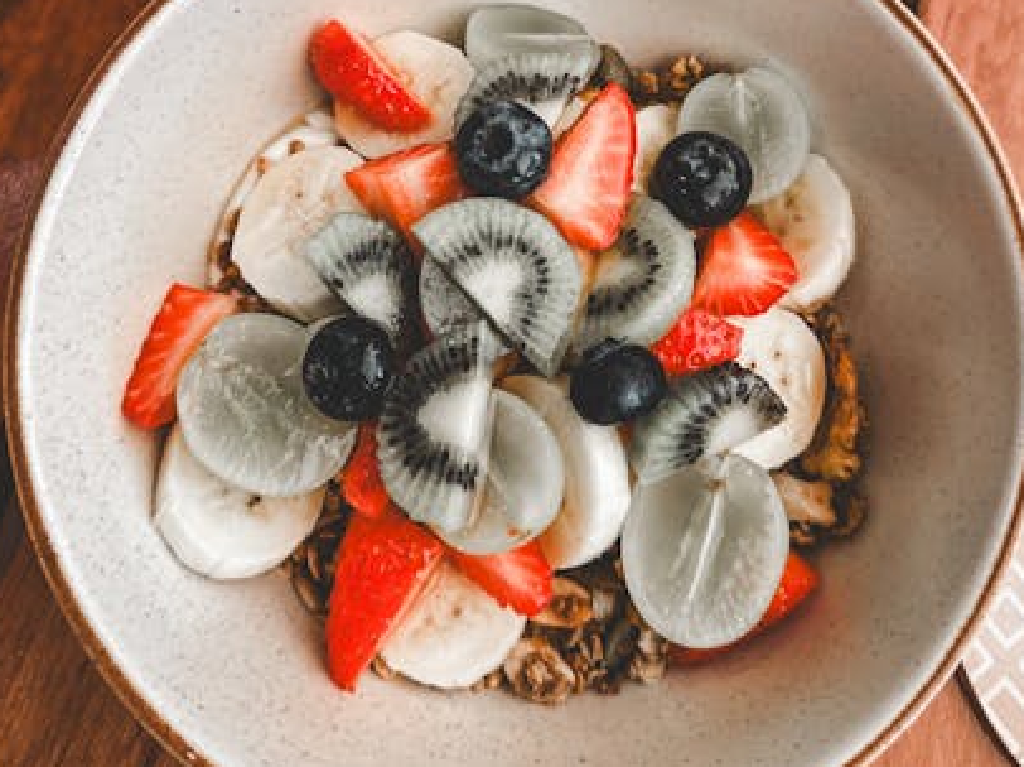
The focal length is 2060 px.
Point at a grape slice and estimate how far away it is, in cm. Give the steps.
Location: (704, 551)
Opposite edges: (674, 642), (737, 455)
Size in pixels = sqrt((737 - 674)**2 + (642 - 455)**2) = 197 px
Actual size ~ 3.4 cm
Depth = focal length * actual size / size in pixels = 2060 * 3.4 / 197 = 35.6 cm
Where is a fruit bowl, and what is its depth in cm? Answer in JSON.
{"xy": [891, 309], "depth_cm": 38.5}
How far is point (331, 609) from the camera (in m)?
0.363
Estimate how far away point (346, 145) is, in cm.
40.2
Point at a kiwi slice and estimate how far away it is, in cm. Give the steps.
Location: (440, 427)
Opposite edges: (424, 521), (457, 329)
Size in pixels = sqrt((457 - 424)**2 + (521 - 329)**2) = 195 px
Actual size ~ 3.3 cm
Depth = focal length * actual size / size in pixels = 2060 * 3.3 / 195 = 34.9 cm
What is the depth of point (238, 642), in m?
0.357
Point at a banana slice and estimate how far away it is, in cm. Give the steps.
Location: (581, 475)
Opposite edges: (553, 379), (599, 556)
Size in pixels = sqrt((599 - 553)**2 + (556 - 379)**2) = 183 px
Actual size ~ 3.2 cm
Depth = focal length * actual size / size in pixels = 2060 * 3.2 / 183 = 36.0 cm
